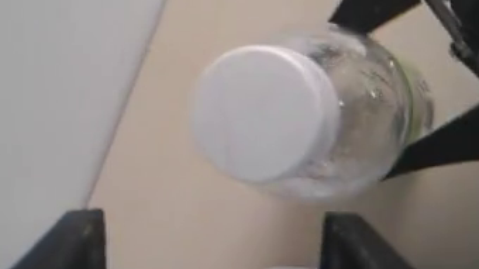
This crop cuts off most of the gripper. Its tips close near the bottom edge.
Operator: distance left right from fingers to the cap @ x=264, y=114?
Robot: Right: 1.3 cm.
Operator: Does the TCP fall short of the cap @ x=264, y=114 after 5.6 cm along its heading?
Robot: Yep.
